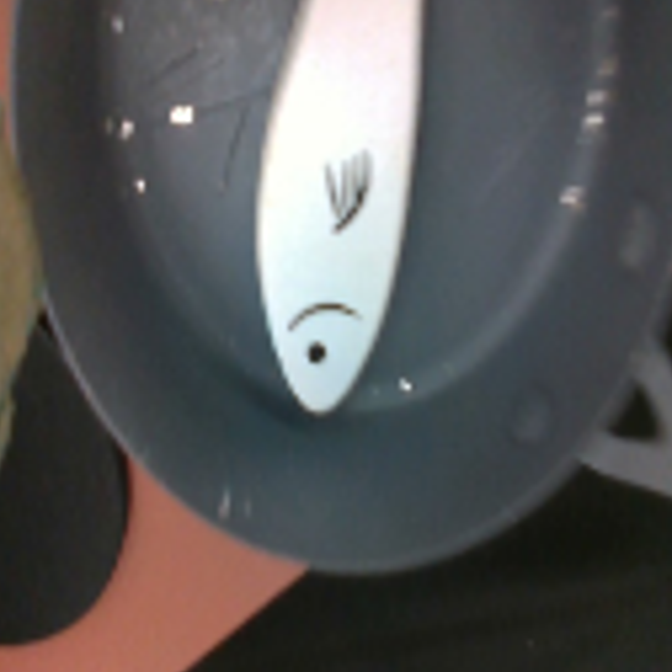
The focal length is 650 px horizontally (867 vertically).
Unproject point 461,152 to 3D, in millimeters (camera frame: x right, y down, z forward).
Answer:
(29, -32, 153)

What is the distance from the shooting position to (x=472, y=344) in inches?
6.56

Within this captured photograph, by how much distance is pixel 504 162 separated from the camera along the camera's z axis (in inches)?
6.03

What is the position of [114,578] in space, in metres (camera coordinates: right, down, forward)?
(-0.076, 0.063, 0.225)

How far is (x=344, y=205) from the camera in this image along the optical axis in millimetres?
151

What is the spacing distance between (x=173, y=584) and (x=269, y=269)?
111 mm

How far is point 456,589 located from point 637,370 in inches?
4.55

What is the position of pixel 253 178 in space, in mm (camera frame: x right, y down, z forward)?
(-20, -29, 159)

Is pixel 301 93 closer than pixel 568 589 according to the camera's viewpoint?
Yes

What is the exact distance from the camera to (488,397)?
6.35 inches

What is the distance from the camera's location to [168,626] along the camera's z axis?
0.763ft

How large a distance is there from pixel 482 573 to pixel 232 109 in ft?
0.483

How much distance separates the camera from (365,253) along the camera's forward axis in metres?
0.155

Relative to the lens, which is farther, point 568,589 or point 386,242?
point 568,589

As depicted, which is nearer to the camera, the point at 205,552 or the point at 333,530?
the point at 333,530

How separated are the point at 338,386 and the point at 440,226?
39 millimetres

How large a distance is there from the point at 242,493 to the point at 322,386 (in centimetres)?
2.8

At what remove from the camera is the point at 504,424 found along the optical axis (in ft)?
0.513

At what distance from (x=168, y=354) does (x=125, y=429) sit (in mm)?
18

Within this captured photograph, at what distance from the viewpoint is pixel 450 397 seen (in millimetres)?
167

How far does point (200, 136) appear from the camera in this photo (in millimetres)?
159
